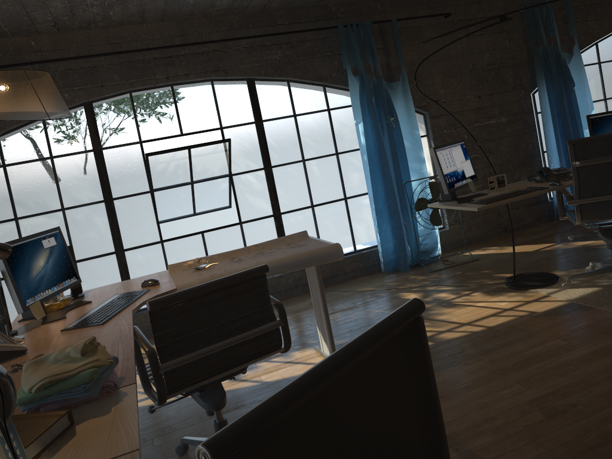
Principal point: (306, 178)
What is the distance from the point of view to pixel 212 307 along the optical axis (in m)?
2.02

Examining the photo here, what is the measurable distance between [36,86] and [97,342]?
1.29 meters

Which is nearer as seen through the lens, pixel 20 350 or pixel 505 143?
pixel 20 350

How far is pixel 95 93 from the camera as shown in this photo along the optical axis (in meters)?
4.18

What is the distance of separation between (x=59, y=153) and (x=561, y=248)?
1779 cm

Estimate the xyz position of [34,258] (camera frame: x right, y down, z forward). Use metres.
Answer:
(-1.25, 0.37, 2.43)

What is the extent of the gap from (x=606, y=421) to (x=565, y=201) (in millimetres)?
3867

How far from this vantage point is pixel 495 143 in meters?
5.42

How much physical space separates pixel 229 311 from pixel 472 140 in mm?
3926

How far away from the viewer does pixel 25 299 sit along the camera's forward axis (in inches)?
90.1

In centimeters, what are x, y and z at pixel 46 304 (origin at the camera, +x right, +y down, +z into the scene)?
(-126, 61, 257)

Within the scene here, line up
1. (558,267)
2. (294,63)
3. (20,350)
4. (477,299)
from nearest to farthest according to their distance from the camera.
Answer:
1. (20,350)
2. (477,299)
3. (558,267)
4. (294,63)

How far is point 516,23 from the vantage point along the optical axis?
551 centimetres

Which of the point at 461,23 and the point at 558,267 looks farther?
the point at 461,23

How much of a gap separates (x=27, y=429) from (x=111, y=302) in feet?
4.22

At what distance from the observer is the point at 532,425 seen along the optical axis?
214 cm

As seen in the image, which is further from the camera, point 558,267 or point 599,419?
point 558,267

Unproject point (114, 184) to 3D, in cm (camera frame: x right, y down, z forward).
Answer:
(-668, 21, 1840)

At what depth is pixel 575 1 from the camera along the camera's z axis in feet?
18.9

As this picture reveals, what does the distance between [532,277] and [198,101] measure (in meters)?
16.1

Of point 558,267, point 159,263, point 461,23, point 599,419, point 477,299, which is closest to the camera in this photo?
point 599,419

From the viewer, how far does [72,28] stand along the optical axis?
4.05 m

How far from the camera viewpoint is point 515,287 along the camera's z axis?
3.75 m
